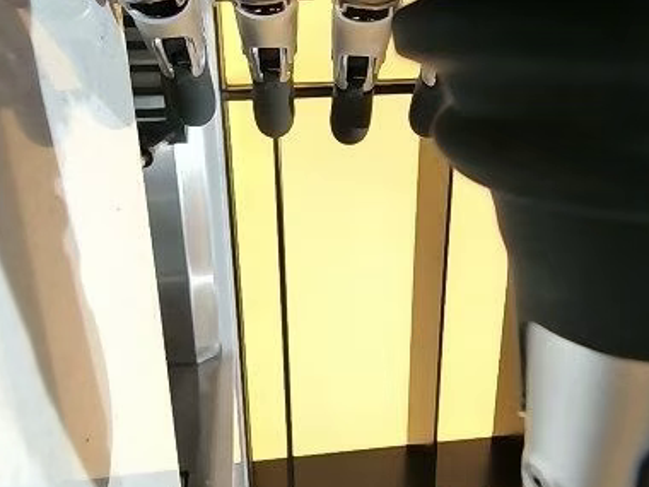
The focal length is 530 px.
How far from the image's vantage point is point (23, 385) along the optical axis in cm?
7.3

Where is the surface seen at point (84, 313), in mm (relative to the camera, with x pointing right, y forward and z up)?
(-48, 103, -14)

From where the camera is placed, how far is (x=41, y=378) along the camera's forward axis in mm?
81

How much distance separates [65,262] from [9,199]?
0.023m

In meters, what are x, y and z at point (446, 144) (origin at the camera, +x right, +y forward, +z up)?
(0.016, 0.070, 0.013)

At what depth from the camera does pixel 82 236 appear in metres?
0.104

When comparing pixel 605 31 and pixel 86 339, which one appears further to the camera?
pixel 86 339

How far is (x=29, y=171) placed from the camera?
0.079 metres

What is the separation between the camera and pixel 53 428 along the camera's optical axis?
85mm

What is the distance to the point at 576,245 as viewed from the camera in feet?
0.211

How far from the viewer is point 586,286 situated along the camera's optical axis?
2.58 inches

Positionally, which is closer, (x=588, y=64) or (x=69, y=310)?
(x=588, y=64)

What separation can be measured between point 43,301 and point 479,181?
67mm

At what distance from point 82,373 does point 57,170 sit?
39 millimetres

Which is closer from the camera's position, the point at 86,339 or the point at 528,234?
the point at 528,234

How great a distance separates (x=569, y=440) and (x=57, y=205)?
87 millimetres

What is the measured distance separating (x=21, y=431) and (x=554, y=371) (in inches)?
2.89

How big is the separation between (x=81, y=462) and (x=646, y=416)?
0.091 meters

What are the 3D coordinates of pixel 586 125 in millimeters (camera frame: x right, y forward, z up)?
(27, 59, 12)

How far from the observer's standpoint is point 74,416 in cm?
9.4

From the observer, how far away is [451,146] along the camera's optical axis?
0.070 meters
